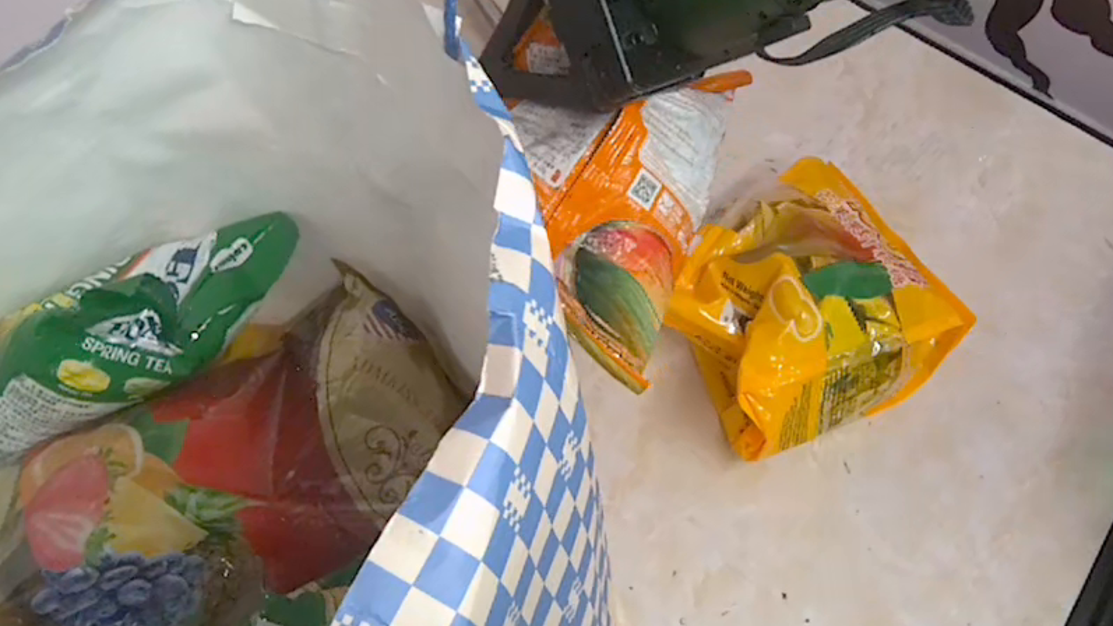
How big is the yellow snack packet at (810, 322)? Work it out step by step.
Actual span ≈ 13.0 cm
Endpoints: (732, 215), (876, 413)
Span in pixels = √((876 − 732)² + (413 − 215)²) = 245 px
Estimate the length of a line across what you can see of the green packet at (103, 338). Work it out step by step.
Actual span ≈ 5.3 cm
Endpoints: (77, 280), (134, 403)
Span in pixels = √((134 − 77)² + (403 − 280)²) = 136 px
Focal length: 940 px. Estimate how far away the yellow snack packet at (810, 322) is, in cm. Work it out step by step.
Depth = focal length × actual span / span in pixels = 940 × 13.0 / 245 = 49.9 cm
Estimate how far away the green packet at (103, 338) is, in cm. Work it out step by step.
Depth = focal length × actual span / span in pixels = 940 × 5.3 / 136 = 36.6 cm
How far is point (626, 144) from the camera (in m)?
0.380
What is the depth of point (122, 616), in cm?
34.2
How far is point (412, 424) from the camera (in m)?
0.393
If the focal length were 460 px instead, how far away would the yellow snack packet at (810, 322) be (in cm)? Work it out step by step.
Depth = focal length × actual span / span in pixels = 460 × 13.0 / 245 = 24.4 cm
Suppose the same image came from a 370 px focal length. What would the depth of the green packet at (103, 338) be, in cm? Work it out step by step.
Depth = focal length × actual span / span in pixels = 370 × 5.3 / 136 = 14.4 cm
